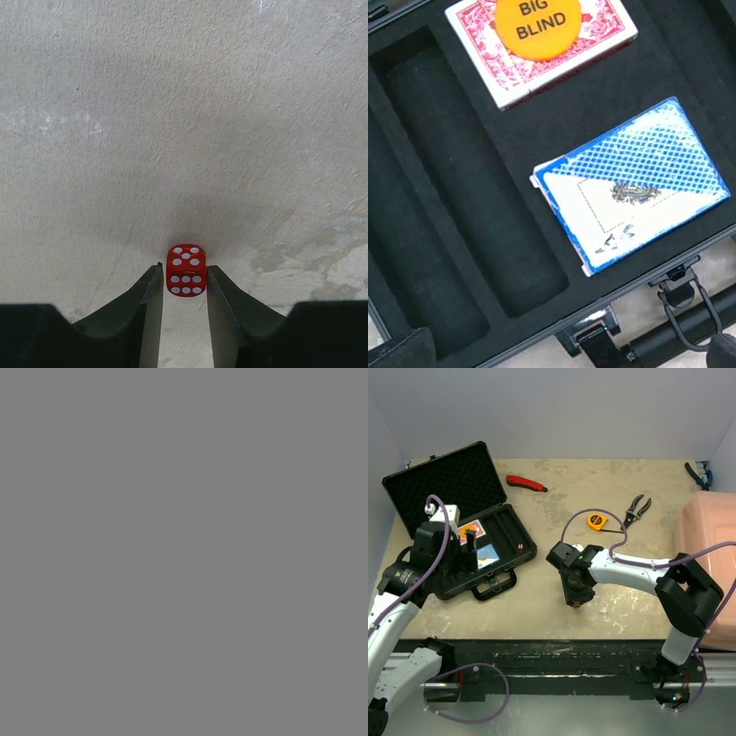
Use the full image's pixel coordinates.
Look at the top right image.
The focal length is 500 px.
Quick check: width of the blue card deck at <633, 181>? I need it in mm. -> 91mm wide.
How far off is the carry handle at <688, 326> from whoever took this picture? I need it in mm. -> Its depth is about 316mm.
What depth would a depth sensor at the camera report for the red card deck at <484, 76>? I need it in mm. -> 282mm.
